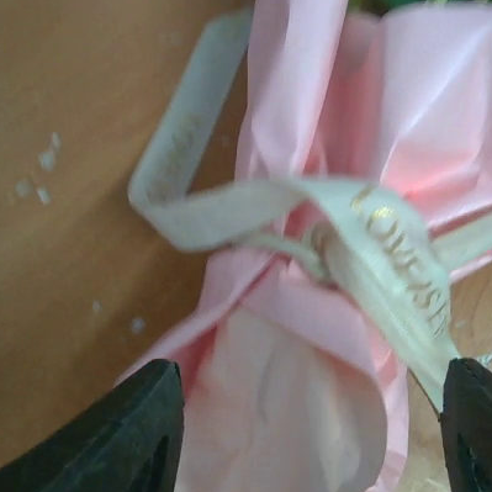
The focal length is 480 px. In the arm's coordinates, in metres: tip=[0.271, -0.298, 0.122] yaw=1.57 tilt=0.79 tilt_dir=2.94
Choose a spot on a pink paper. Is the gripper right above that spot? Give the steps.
Pink paper: at (450, 105)
Where the gripper would land: (283, 386)
Gap right in the image ≈ 0.052 m
Gap up in the image ≈ 0.086 m
Image right, in the arm's axes = (cos(yaw), sin(yaw)) = (cos(1.57), sin(1.57)) = (0.001, 1.000)
Image up, in the arm's axes = (-sin(yaw), cos(yaw)) = (-1.000, 0.001)
Move = gap right × image right + gap up × image up = 0.052 × (0.001, 1.000) + 0.086 × (-1.000, 0.001) = (-0.086, 0.052) m
New position = tip + move = (0.271, -0.298) + (-0.086, 0.052) = (0.185, -0.246) m
Length of the move = √((-0.086)² + 0.052²) = 0.100 m
Lined up (within 0.02 m)? 0.100 ≥ 0.02, so no
